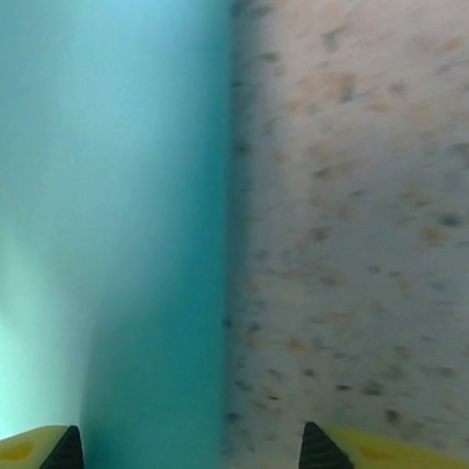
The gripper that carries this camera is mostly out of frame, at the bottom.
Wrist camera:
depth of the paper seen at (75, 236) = 4 inches
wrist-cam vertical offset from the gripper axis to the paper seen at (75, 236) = Up by 1 inch
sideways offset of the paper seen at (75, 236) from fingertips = Left by 1 inch
